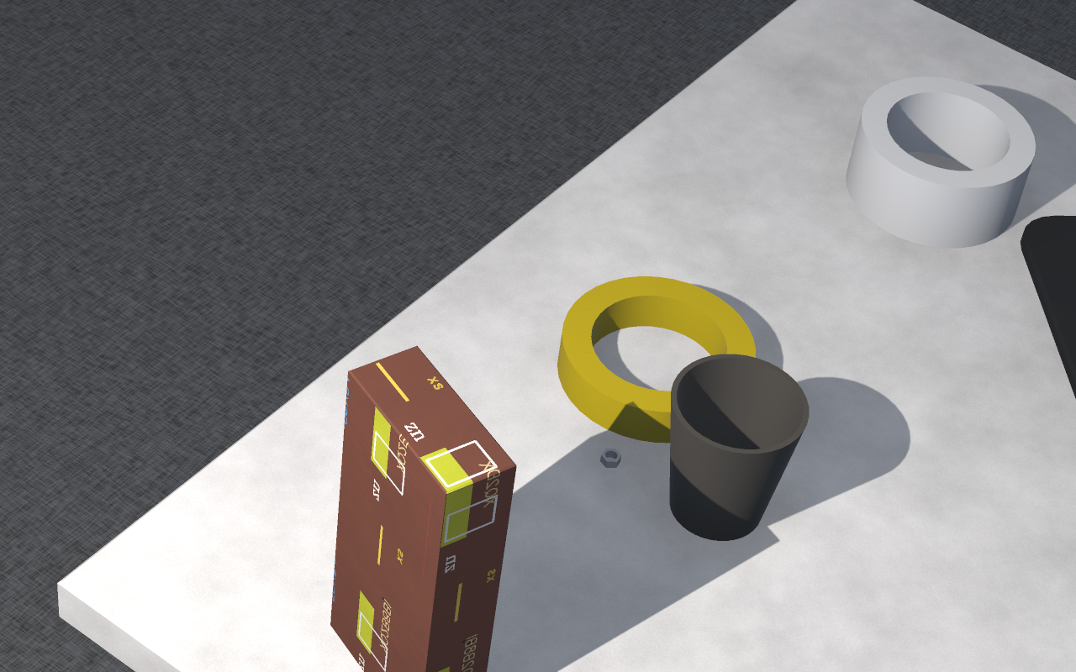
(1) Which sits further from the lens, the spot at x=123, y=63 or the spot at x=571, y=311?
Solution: the spot at x=123, y=63
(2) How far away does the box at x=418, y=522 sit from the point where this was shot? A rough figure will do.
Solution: 1.0 m
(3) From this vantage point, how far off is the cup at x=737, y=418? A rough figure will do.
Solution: 1.2 m
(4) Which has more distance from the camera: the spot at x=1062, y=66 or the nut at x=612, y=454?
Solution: the spot at x=1062, y=66
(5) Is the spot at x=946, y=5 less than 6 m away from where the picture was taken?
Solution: yes
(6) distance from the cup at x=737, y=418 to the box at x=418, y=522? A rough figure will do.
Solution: 0.3 m
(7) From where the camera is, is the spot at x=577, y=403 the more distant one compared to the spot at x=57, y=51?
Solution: no
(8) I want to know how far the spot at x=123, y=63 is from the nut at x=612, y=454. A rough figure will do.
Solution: 1.7 m
